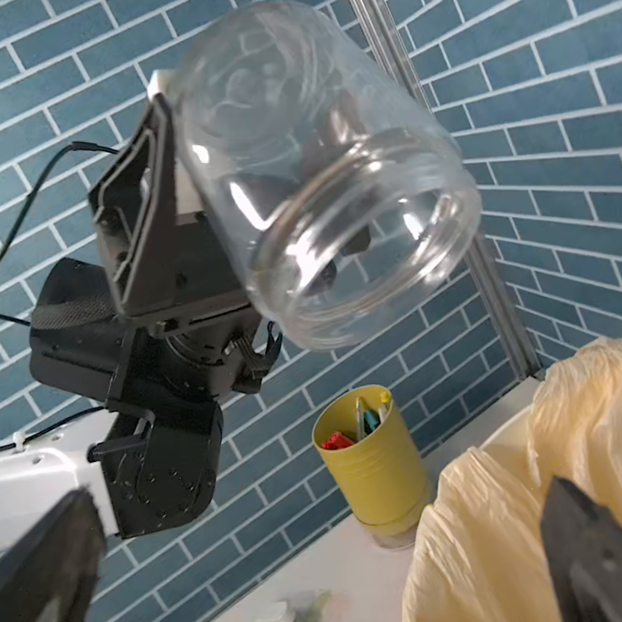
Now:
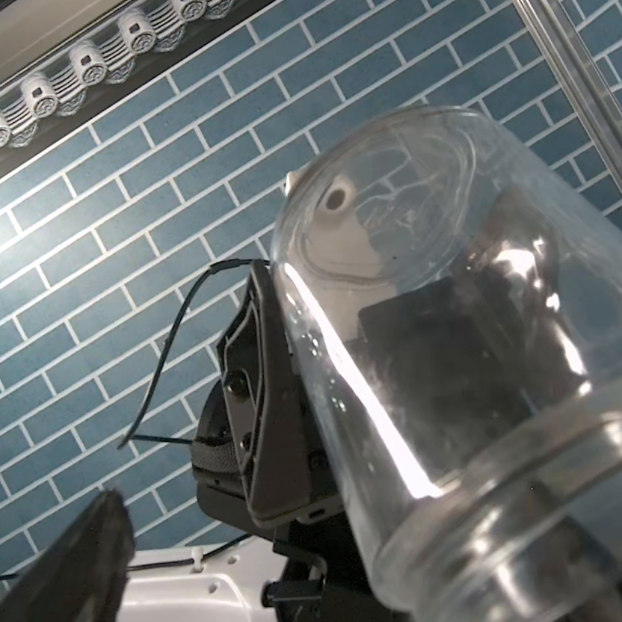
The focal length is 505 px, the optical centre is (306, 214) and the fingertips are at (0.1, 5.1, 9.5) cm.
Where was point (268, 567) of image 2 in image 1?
[93, 433]
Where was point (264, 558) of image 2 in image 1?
[89, 428]
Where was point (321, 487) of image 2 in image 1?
[182, 297]
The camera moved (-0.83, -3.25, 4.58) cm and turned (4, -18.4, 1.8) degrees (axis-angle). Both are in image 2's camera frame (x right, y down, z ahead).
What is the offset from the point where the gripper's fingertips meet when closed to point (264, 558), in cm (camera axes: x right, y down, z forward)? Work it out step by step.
Match in image 1: (89, 428)
Lens distortion: small
Without the rotation = (89, 428) rotated by (-4, 18.4, -1.8) degrees = (266, 456)
Shift in y = 456 - 558 = -102 px
Pixels from centre = 456 - 214 = 242 px
Depth = (focal length × move down - pixels from centre × move ahead) / shift = (505 × (-3.25) - 242 × 4.58) / (-102) = (-1641.25 - 1108.36) / (-102) = -2749.61 / (-102) = 27.0 cm
Right of the camera ≈ -2.3 cm
Down from the camera ≈ 17.1 cm
Offset = (right, down, depth) - fingertips = (-2.3, 17.1, 27.0) - (0.1, 5.1, 9.5) = (-2.4, 12.0, 17.5) cm
If I closed now, would that point be between the fingertips? no
